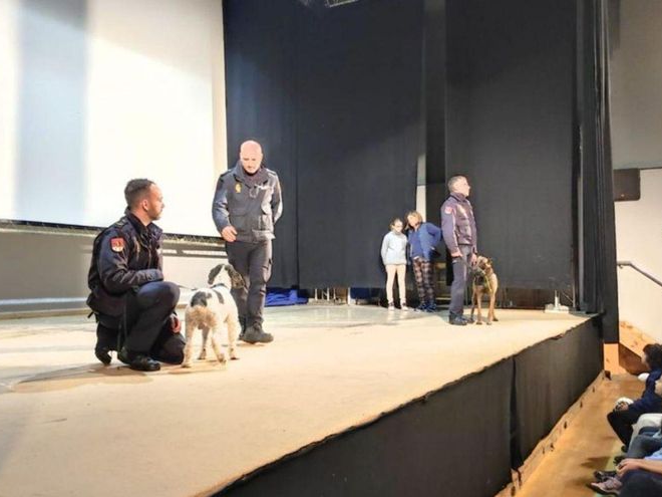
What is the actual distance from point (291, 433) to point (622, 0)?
953 cm

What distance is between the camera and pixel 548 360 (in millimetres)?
4370

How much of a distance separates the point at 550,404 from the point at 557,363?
0.43m

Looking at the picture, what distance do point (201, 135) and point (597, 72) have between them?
518 centimetres

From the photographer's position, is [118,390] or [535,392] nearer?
[118,390]

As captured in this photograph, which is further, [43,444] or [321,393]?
[321,393]

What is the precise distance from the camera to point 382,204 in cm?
861

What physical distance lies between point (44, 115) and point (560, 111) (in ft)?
19.1

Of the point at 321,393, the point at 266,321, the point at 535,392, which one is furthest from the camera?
the point at 266,321

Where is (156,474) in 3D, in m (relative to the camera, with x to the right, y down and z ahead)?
(-0.41, 0.53, 1.44)

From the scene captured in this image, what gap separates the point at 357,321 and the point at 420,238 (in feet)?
8.12

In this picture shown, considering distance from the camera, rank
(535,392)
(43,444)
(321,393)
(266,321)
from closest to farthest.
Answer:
(43,444) → (321,393) → (535,392) → (266,321)

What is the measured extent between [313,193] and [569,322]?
446 cm

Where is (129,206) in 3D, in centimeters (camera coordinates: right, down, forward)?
(-100, -21, 304)

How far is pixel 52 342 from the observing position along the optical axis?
4355 mm

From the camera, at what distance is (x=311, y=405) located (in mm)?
2177

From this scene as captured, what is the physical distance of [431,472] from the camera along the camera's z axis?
7.75 ft

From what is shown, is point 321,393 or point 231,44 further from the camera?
point 231,44

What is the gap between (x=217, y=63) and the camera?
9518mm

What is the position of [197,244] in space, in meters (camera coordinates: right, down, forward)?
(-1.91, -0.06, 8.78)

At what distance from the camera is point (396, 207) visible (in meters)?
8.51

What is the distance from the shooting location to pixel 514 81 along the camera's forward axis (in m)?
7.53

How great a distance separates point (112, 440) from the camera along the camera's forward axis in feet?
5.84
